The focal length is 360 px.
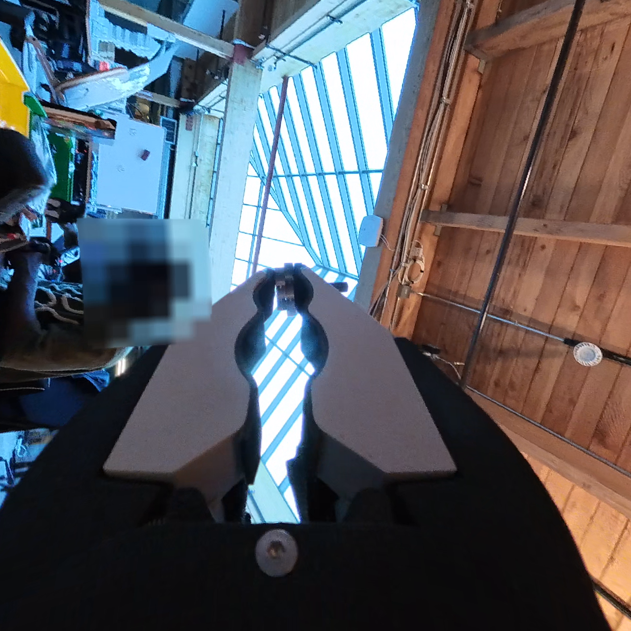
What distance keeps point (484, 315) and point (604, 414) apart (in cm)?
82.1

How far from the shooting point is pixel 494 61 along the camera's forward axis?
2760 millimetres

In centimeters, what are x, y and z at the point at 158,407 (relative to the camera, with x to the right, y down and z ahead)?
(-3.4, 1.9, 7.5)

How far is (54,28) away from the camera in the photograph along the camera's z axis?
3.44 metres

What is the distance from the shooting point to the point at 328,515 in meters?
0.43

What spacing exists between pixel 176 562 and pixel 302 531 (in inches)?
0.71

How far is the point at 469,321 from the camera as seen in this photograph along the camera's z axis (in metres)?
2.89

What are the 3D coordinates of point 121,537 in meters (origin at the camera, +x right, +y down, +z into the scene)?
(-0.028, 0.032, 0.051)

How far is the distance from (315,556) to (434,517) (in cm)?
2.1

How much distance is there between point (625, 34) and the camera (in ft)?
6.92

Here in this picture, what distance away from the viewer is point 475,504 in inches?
2.48

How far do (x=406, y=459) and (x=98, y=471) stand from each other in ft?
0.18

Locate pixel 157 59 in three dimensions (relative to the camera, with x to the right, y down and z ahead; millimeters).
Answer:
(-571, -924, 1211)

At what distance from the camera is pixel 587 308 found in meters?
2.24

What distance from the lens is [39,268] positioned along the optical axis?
1.02m

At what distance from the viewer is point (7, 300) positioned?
0.93m

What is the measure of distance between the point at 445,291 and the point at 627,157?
1358 mm
